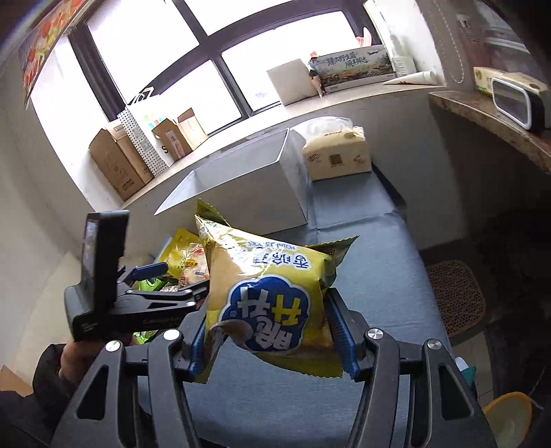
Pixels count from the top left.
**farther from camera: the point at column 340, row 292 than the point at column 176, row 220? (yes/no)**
No

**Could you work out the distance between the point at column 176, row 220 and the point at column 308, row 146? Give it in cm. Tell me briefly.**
Best guess: 30.6 cm.

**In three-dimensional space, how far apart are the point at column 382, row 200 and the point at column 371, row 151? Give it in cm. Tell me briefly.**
I'd say 26.4 cm.

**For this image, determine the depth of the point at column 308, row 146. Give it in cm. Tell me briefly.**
About 40.6 cm.

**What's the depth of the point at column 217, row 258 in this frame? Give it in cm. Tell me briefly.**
That's 9.4 cm.

